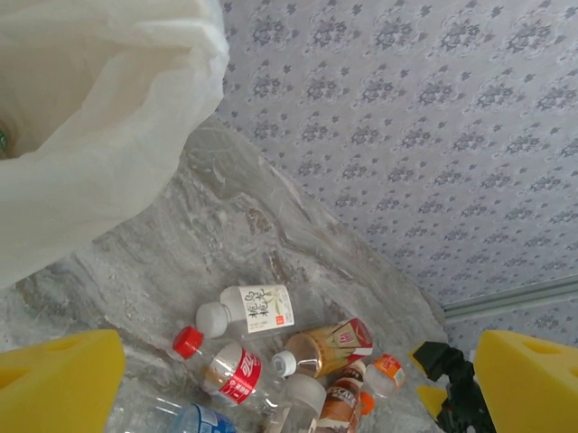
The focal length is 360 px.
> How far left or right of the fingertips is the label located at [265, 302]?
40 mm left.
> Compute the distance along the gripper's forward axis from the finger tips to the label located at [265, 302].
299 mm.
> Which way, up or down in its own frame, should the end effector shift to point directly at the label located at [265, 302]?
Down.
